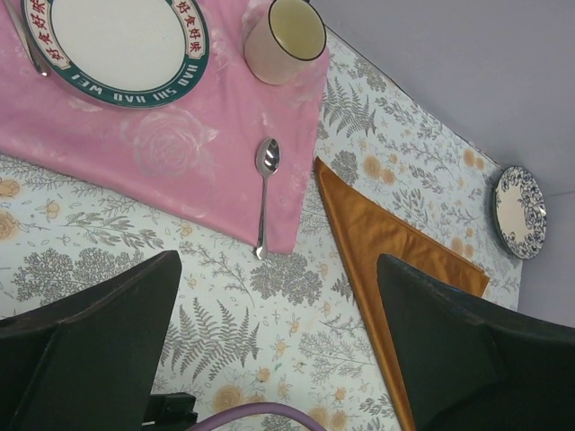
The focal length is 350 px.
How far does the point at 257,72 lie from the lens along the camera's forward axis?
495 millimetres

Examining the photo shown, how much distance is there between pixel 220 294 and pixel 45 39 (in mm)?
346

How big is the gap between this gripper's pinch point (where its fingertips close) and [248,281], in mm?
336

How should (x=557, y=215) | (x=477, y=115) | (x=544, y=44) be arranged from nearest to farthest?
(x=544, y=44)
(x=477, y=115)
(x=557, y=215)

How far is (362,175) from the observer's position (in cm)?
59.8

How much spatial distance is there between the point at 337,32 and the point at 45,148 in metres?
0.486

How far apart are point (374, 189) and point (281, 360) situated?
31.7 centimetres

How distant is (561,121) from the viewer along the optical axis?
65.7 cm

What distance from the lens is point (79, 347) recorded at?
0.253 feet

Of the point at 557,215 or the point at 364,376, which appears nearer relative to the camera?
the point at 364,376

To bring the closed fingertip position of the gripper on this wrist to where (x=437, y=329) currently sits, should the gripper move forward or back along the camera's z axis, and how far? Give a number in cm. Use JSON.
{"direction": "back", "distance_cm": 5.8}

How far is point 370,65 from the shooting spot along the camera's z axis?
0.635 m

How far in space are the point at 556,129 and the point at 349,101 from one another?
17.02 inches

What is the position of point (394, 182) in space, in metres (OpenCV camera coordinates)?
(0.206, -0.065, 0.634)

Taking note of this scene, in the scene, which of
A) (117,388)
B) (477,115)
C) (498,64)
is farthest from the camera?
(477,115)

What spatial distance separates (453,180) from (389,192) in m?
0.190

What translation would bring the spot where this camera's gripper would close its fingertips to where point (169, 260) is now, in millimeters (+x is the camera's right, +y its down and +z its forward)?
(-42, -2, -12)

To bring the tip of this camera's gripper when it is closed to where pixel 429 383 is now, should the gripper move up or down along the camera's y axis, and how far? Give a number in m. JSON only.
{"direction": "down", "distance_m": 0.028}

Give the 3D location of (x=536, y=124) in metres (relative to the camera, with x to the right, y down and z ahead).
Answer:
(0.503, -0.185, 0.683)

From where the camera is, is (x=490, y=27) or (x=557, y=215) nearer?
(x=490, y=27)

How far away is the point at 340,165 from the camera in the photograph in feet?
1.885

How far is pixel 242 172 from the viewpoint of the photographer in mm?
483

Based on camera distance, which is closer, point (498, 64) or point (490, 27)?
point (490, 27)

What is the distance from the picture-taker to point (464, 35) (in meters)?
0.547

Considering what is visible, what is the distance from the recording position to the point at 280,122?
0.515 m

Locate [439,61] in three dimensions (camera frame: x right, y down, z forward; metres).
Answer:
(0.276, -0.273, 0.605)

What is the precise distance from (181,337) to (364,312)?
0.289 metres
